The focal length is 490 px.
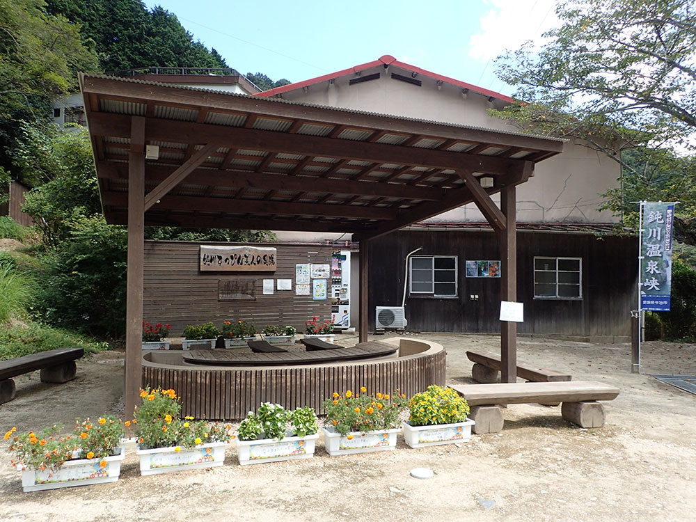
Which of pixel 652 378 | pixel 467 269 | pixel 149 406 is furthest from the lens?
pixel 467 269

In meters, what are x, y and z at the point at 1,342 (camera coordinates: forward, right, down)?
(8.35, -5.94, 1.40)

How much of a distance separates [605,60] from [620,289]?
643 centimetres

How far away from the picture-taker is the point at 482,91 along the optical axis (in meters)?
14.3

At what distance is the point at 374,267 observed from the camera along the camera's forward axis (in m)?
13.7

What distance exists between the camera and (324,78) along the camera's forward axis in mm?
13656

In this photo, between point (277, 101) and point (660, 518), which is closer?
point (660, 518)

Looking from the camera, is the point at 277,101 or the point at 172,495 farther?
the point at 277,101

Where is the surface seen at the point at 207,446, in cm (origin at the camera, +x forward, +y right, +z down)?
(390, -113, 149)

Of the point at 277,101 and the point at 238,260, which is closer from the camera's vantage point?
the point at 277,101

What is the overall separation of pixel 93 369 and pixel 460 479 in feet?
23.0

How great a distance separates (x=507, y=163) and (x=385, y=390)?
3.12 m

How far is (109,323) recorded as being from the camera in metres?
11.4

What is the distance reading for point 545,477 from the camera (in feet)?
12.6

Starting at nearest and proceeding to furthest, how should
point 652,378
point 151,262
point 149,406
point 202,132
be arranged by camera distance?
point 149,406, point 202,132, point 652,378, point 151,262

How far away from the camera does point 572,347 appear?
1239cm

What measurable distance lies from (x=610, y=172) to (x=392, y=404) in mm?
13271

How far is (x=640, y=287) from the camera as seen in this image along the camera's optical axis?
8891mm

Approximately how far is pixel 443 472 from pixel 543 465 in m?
0.91

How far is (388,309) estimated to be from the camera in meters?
13.3

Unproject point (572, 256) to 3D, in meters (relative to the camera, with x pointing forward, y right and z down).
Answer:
(14.06, 6.49, -0.13)

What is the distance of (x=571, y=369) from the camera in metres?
8.95

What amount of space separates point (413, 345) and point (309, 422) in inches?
128
